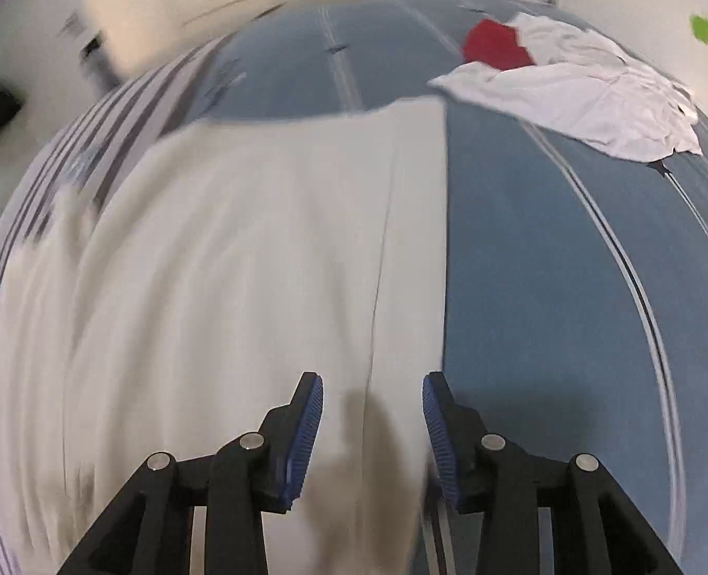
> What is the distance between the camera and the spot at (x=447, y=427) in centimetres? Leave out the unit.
7.8
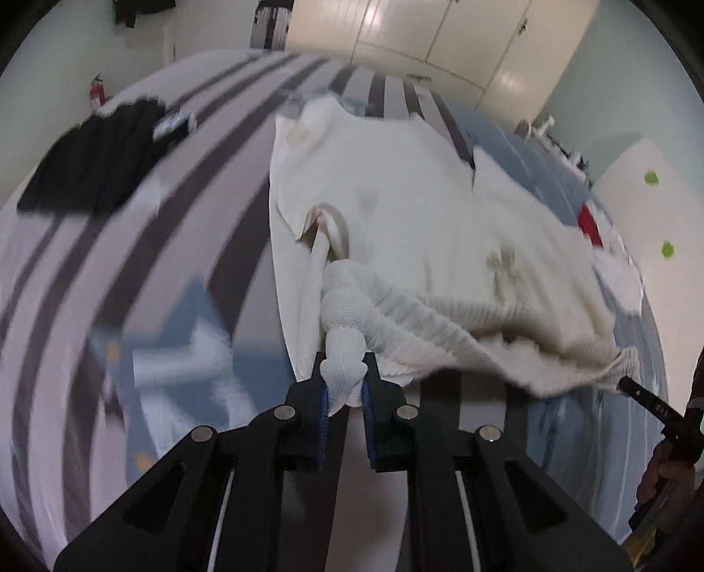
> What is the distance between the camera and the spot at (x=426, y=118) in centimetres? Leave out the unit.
48.6
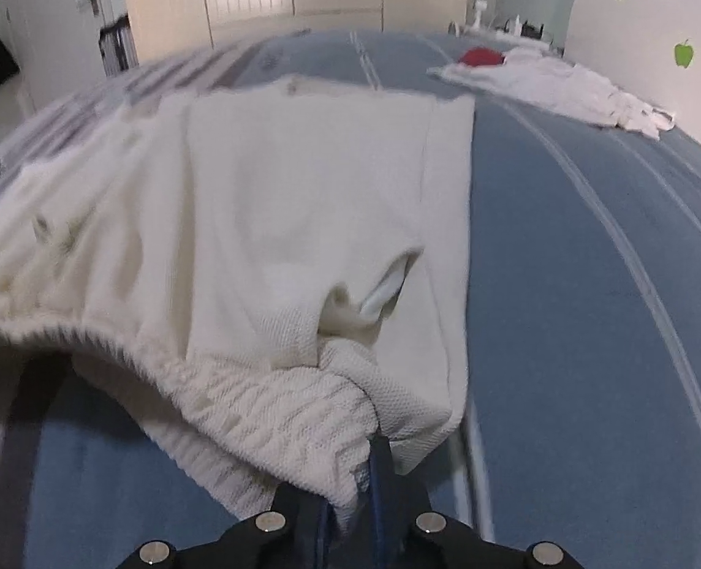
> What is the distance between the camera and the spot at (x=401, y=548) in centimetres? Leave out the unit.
6.6
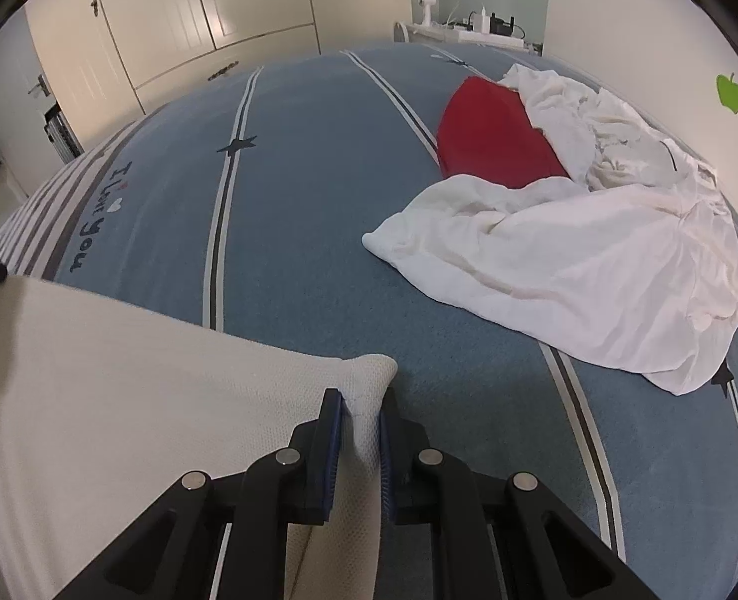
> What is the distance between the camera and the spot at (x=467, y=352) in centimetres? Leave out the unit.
13.5
